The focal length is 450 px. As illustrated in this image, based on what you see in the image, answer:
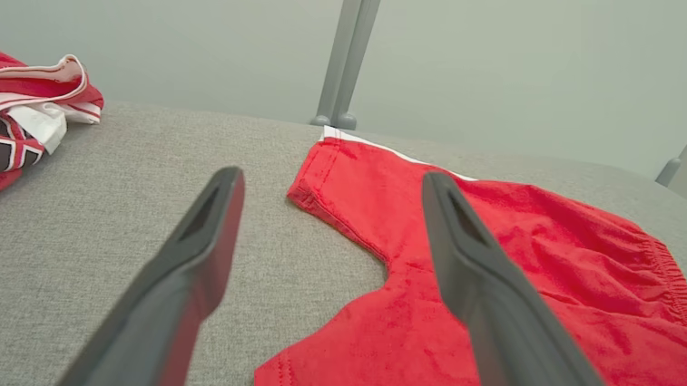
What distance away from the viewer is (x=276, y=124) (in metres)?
0.463

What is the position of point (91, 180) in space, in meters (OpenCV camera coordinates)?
(-0.173, -0.008, 0.295)

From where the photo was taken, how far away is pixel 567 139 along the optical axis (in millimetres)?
1013

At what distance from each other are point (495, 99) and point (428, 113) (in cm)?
14.3

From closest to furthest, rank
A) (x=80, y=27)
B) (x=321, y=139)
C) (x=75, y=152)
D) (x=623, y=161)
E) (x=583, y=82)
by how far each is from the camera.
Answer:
(x=75, y=152) → (x=321, y=139) → (x=80, y=27) → (x=583, y=82) → (x=623, y=161)

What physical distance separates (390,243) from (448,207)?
21.8 centimetres

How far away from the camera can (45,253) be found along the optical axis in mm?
238

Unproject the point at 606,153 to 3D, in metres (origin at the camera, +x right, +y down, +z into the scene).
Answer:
(0.623, -0.095, 1.071)

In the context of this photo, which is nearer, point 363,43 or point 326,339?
point 326,339

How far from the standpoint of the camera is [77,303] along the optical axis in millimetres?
220

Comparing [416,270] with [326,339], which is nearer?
[326,339]

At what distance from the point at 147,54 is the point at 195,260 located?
68.3 cm

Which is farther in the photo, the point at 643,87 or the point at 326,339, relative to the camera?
the point at 643,87

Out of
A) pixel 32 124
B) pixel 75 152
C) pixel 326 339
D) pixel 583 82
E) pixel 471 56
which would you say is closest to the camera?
pixel 326 339

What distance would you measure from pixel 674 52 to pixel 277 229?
3.405 ft

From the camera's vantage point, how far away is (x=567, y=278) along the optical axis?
1.092 ft

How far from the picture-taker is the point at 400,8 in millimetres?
735

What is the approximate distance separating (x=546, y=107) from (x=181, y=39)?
0.736 metres

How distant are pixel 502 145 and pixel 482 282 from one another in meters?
0.956

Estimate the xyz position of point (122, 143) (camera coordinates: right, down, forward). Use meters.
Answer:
(-0.177, -0.040, 0.345)

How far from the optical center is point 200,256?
0.253 feet

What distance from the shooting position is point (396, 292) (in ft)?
0.875

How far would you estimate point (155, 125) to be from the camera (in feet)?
1.278
